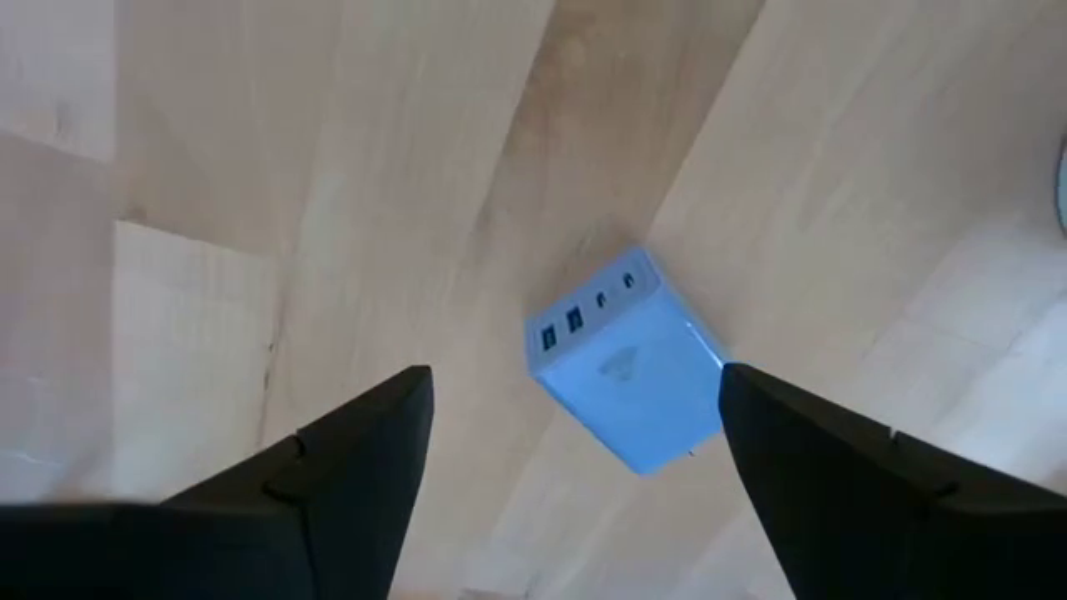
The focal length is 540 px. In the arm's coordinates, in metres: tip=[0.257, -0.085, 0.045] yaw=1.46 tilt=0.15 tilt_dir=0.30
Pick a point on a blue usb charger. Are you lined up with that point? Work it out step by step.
Blue usb charger: at (629, 362)
Where the gripper would land: (554, 263)
Error right in the picture ≈ 0.018 m
Error up in the picture ≈ -0.018 m
Picture right, in the arm's axes = (cos(yaw), sin(yaw)) = (cos(1.46), sin(1.46)) = (0.111, 0.994)
Picture up, in the arm's axes = (-sin(yaw), cos(yaw)) = (-0.994, 0.111)
Move = error right × picture right + error up × picture up = 0.018 × (0.111, 0.994) + (-0.018) × (-0.994, 0.111) = (0.020, 0.016) m
Target = tip + move = (0.257, -0.085) + (0.020, 0.016) = (0.277, -0.069) m
Distance to move = √(0.020² + 0.016²) = 0.026 m
Lined up (within 0.02 m)? 0.026 ≥ 0.02, so no
